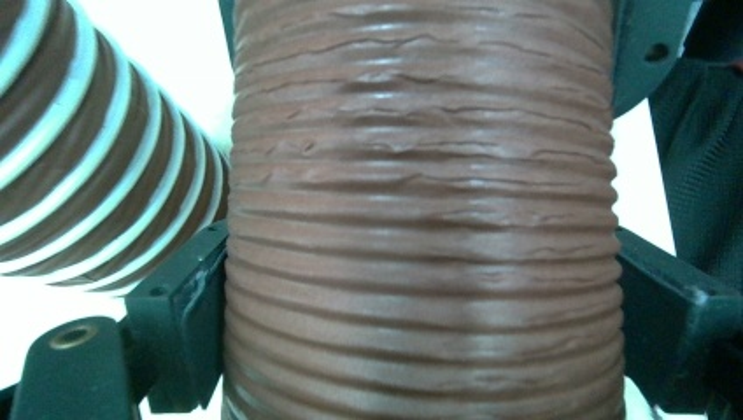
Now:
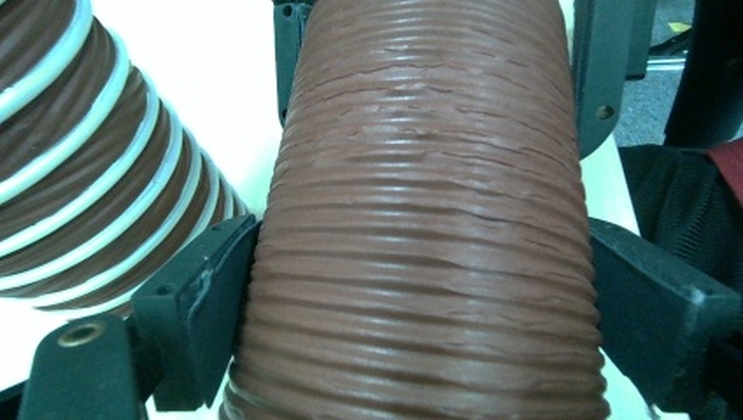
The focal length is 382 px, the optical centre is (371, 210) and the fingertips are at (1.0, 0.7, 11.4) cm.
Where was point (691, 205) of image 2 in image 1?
[711, 125]
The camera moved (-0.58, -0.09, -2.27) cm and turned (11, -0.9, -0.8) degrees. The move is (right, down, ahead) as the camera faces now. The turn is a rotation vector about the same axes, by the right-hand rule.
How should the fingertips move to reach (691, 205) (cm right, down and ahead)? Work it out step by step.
Match in image 1: (711, 125)
Lens distortion: small
With the camera's turn undone = (711, 125) rotated by (-11, 0.9, 0.8) degrees = (715, 204)
Parallax in x = 715 - 691 = 24 px
Pixels from centre = 715 - 371 = 344 px
Depth = (focal length * move right - pixels from centre * move ahead) / parallax = (382 * (-0.58) - 344 * (-2.27)) / 24 = (-221.56 - (-780.88)) / 24 = 559.32 / 24 = 23.3 cm
Right of the camera ≈ 19.7 cm
Down from the camera ≈ -0.3 cm
From the fingertips = (right, down, depth) - fingertips = (19.7, -0.3, 23.3) - (1.0, 0.7, 11.4) = (18.7, -1.0, 11.9) cm
Would closing now pinch that exact spot? no
